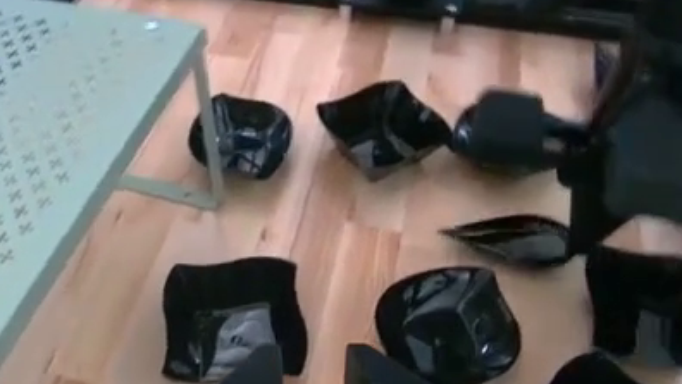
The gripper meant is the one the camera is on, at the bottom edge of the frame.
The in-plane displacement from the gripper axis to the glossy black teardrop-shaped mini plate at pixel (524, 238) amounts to 17.9 cm right and 5.9 cm down.
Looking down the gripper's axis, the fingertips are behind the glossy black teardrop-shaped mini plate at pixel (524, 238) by 29.9 cm.
